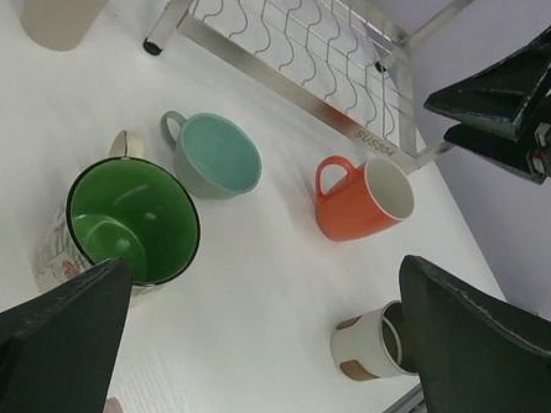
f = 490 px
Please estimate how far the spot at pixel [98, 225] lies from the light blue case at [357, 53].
I can't answer that: there isn't a light blue case in the photo.
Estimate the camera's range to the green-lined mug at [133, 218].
0.431 meters
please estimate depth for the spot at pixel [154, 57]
0.569 meters
